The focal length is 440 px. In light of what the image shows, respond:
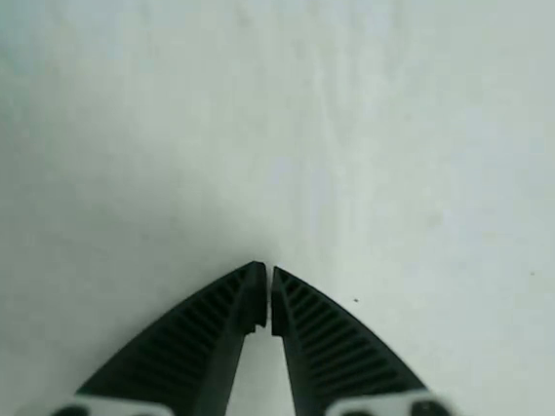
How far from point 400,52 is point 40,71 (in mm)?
95

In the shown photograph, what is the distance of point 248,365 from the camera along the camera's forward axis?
12.4 centimetres

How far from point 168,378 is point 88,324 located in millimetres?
45

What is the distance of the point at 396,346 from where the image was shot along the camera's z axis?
0.128 metres

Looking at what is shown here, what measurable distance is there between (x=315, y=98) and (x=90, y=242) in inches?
2.82

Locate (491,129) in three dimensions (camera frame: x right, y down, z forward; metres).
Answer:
(0.062, -0.023, 0.127)

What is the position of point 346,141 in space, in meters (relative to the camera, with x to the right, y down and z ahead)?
(0.019, -0.019, 0.123)

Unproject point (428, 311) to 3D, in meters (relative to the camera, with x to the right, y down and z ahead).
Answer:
(0.045, 0.031, 0.129)

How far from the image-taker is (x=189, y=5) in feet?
0.381

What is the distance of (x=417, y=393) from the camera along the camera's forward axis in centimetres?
8.0

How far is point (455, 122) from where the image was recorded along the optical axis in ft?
0.413

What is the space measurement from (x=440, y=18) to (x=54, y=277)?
0.127 metres

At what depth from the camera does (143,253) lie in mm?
119

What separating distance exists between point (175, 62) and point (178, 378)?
0.078m

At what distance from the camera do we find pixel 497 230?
0.130 m

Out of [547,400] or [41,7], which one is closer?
[41,7]

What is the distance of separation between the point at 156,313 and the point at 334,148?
0.219 ft

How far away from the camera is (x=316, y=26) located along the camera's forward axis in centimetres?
12.0

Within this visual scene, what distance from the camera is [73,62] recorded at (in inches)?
4.50
